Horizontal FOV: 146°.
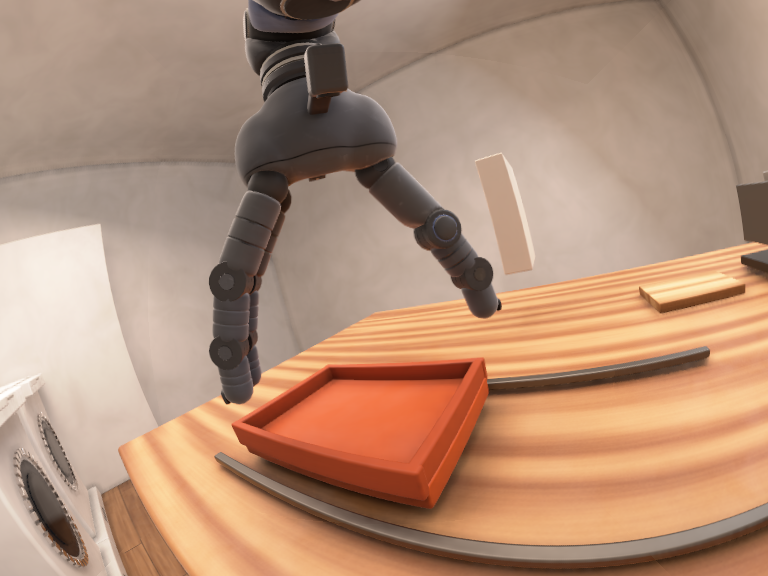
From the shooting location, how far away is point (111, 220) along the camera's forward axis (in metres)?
1.743

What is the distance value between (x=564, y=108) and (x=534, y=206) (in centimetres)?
75.1

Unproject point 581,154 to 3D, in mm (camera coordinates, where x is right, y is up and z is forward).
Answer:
(1312, 887, 1563)

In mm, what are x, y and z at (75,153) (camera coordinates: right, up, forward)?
(-2413, 1052, 1280)

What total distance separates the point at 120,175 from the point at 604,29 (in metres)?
4.053

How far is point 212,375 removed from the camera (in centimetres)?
239.1

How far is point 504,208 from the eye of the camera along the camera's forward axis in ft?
1.189

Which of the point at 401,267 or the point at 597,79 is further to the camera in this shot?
the point at 401,267

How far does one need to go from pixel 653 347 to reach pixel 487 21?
2.395 m

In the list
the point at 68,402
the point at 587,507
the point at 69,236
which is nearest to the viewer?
the point at 587,507

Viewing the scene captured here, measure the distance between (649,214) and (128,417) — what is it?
3862mm

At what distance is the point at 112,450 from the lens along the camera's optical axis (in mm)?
1275

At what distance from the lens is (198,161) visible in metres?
2.518

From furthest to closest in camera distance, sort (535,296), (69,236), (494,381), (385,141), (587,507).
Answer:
(69,236)
(535,296)
(494,381)
(385,141)
(587,507)

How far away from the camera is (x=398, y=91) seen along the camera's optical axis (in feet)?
6.847

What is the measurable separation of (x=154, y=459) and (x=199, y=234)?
2.819 meters

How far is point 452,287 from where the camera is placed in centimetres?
226.4

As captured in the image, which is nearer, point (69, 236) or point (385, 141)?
point (385, 141)

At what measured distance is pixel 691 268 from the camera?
1.125 feet

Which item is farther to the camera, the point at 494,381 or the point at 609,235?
the point at 609,235

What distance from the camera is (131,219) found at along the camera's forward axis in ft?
6.259

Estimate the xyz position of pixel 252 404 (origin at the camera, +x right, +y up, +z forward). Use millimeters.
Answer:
(-182, -161, 367)

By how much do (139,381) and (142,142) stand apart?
6.454 ft
